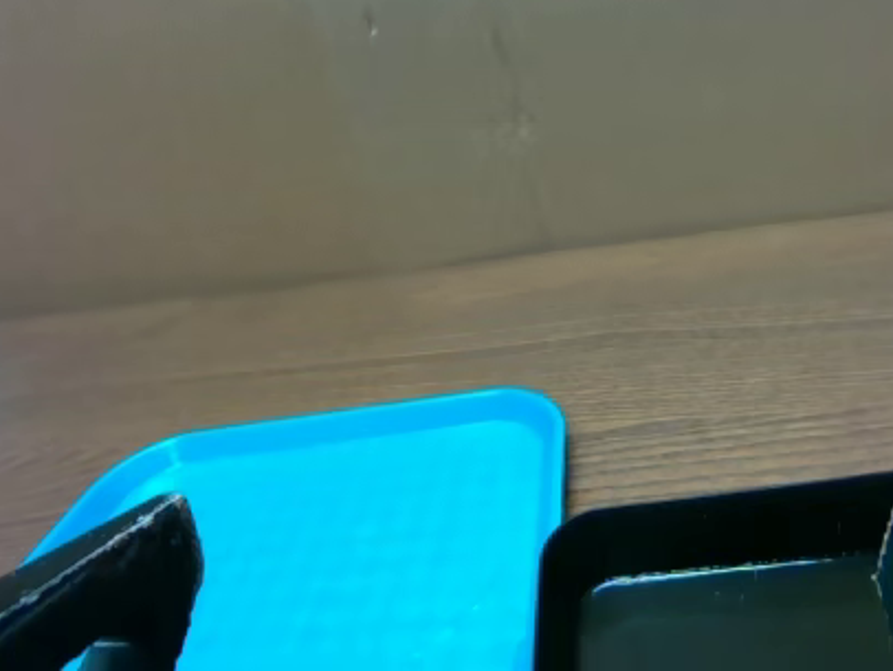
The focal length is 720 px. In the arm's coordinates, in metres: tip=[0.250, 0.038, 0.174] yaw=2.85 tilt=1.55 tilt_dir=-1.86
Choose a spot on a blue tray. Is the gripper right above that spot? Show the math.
Blue tray: at (379, 509)
Spot straight below the gripper: below the picture
Gap right in the picture ≈ -0.130 m
Gap up in the picture ≈ 0.224 m
Picture right, in the arm's axes = (cos(yaw), sin(yaw)) = (cos(2.85), sin(2.85)) = (-0.958, 0.287)
Picture up, in the arm's axes = (-sin(yaw), cos(yaw)) = (-0.287, -0.958)
Move = gap right · picture right + gap up · picture up = -0.130 · (-0.958, 0.287) + 0.224 · (-0.287, -0.958) = (0.060, -0.252) m
Goal = tip + move = (0.250, 0.038) + (0.060, -0.252) = (0.310, -0.214) m
Distance to move = √(0.060² + (-0.252)²) = 0.259 m
Lined up (within 0.02 m)? 0.259 ≥ 0.02, so no
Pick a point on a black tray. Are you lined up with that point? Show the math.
Black tray: at (715, 581)
Spot straight below the gripper: below the picture
Gap right in the picture ≈ 0.036 m
Gap up in the picture ≈ 0.141 m
Picture right, in the arm's axes = (cos(yaw), sin(yaw)) = (cos(2.85), sin(2.85)) = (-0.958, 0.287)
Picture up, in the arm's axes = (-sin(yaw), cos(yaw)) = (-0.287, -0.958)
Move = gap right · picture right + gap up · picture up = 0.036 · (-0.958, 0.287) + 0.141 · (-0.287, -0.958) = (-0.075, -0.125) m
Goal = tip + move = (0.250, 0.038) + (-0.075, -0.125) = (0.175, -0.087) m
Distance to move = √((-0.075)² + (-0.125)²) = 0.146 m
Lined up (within 0.02 m)? 0.146 ≥ 0.02, so no
